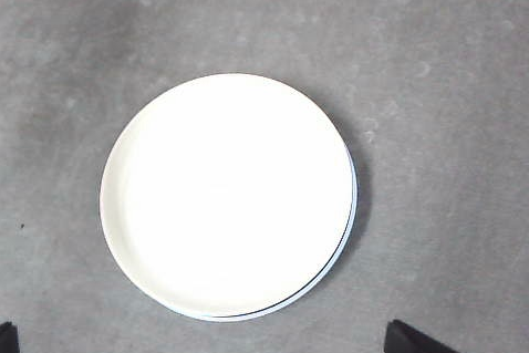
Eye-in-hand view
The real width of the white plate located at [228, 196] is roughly 0.201 metres.
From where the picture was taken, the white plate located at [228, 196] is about 0.426 metres away.
